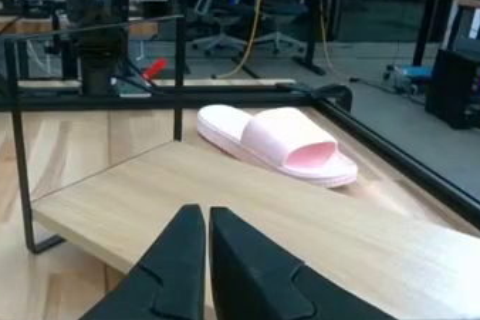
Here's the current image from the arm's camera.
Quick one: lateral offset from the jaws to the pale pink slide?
Right: 10.6 centimetres

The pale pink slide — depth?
53.1 centimetres

